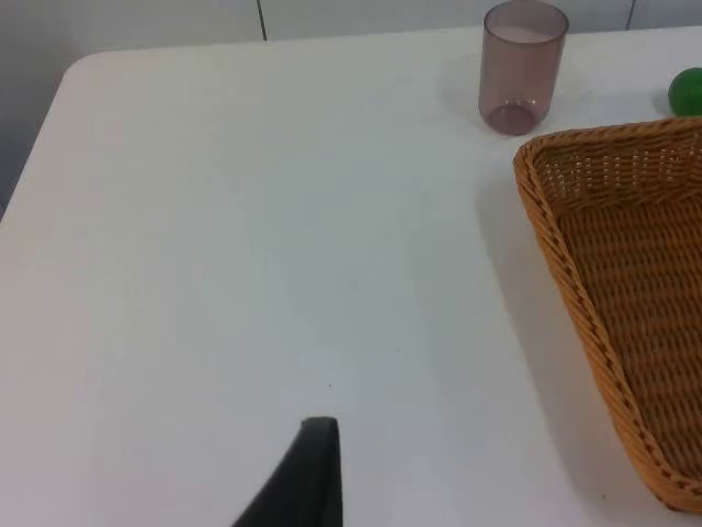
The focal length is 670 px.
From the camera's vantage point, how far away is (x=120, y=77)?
74.1 centimetres

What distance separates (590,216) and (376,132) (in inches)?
8.62

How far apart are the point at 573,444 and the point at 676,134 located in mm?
263

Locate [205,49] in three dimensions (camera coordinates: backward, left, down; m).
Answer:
(-0.770, 0.170, -0.256)

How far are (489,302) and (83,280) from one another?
1.054 ft

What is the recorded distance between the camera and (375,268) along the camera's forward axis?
0.535 metres

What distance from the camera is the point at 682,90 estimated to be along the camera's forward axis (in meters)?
0.621

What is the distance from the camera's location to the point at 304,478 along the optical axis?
121mm

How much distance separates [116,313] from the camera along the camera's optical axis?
519mm

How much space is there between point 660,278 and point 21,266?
504mm

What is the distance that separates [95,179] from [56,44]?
263 mm

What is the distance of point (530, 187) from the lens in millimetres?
489

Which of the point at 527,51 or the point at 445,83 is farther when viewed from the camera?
the point at 445,83

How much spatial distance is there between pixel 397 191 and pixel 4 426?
353 millimetres

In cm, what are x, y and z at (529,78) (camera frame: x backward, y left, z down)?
(-58.9, -15.1, -17.1)

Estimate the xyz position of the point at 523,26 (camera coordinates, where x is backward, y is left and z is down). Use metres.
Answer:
(-0.613, -0.152, -0.225)

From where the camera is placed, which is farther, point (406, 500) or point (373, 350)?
point (373, 350)

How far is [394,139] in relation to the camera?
0.643 metres

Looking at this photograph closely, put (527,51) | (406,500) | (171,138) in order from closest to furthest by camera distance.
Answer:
1. (406,500)
2. (527,51)
3. (171,138)

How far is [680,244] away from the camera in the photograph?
20.65 inches

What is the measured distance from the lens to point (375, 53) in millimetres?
746

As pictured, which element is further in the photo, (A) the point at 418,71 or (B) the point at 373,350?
(A) the point at 418,71

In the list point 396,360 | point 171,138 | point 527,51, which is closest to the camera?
point 396,360
